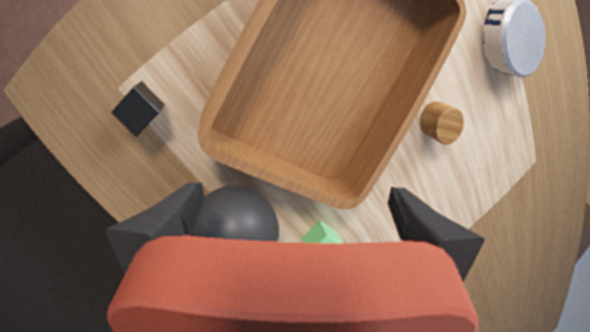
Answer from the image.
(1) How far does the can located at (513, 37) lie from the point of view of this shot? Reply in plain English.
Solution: 0.236 m from the camera.
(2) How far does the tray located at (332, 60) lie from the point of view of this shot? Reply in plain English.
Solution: 0.239 m from the camera.
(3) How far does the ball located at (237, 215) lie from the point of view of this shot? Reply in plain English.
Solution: 0.212 m from the camera.
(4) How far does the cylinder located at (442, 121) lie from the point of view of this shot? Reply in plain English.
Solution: 0.259 m from the camera.
